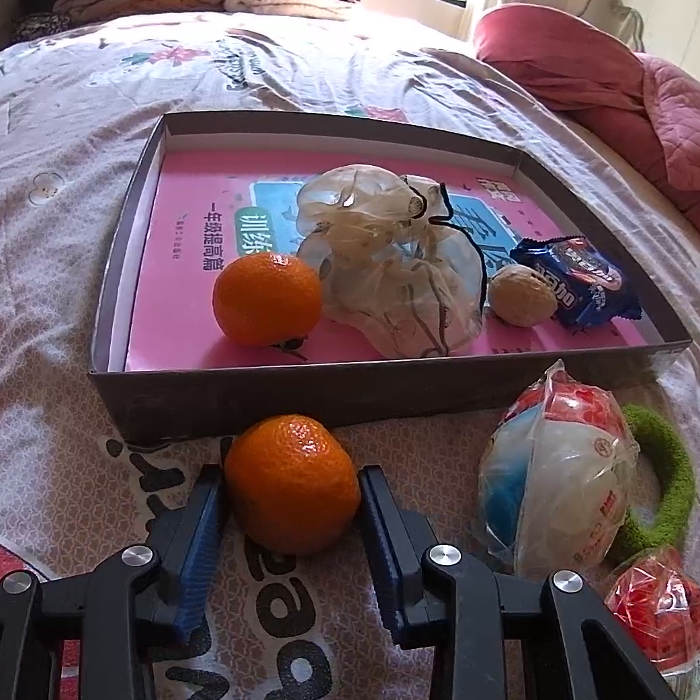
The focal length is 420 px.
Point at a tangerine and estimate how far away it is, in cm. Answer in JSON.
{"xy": [293, 486], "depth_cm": 10.1}
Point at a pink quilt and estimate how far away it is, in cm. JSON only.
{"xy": [569, 76], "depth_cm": 53.1}
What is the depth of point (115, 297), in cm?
14.1
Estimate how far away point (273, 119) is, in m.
0.26
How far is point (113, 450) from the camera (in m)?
0.13
